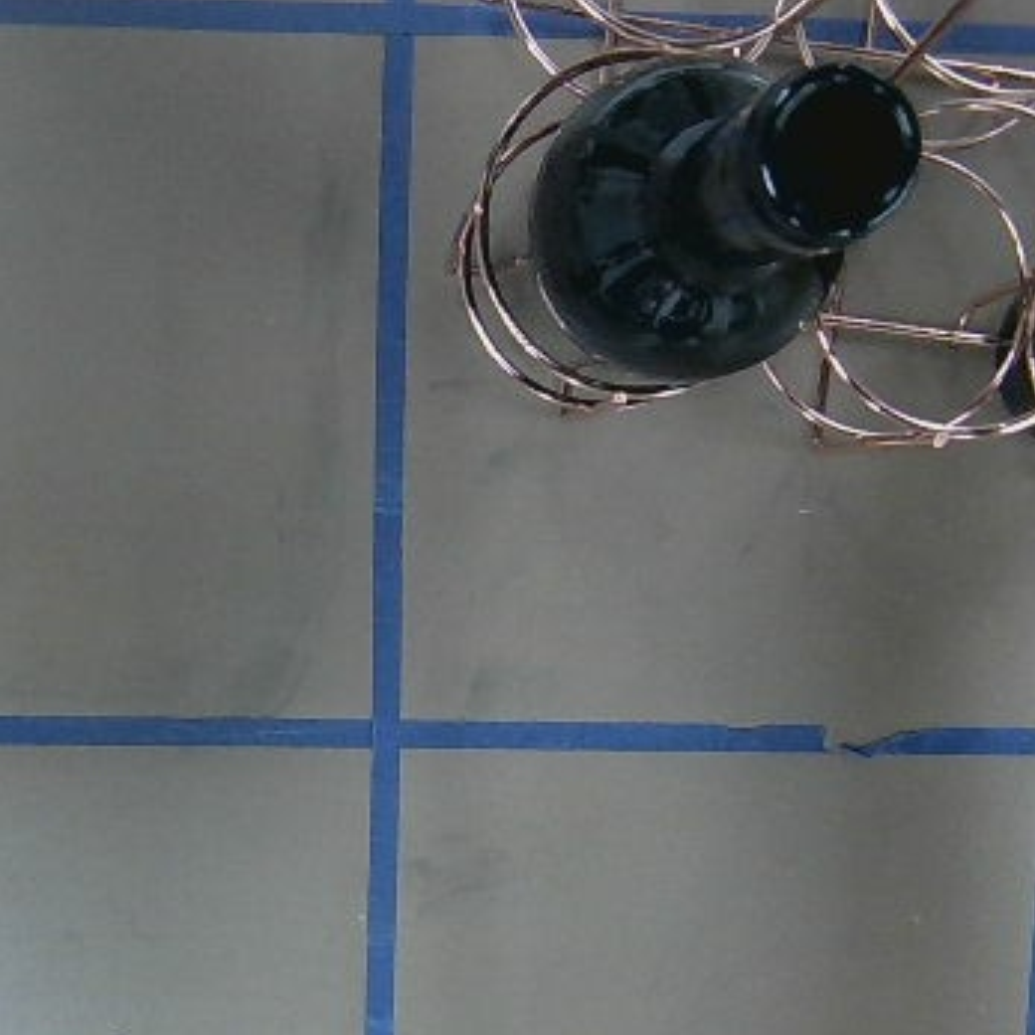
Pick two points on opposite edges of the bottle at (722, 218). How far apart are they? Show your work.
Actual size: about 6.6 cm
Opposite edges: (715, 376), (731, 60)
Size in pixels = sqrt((731 - 715)^2 + (376 - 60)^2) = 316 px
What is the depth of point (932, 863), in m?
0.488
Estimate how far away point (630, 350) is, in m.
0.309
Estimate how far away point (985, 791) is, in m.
0.486
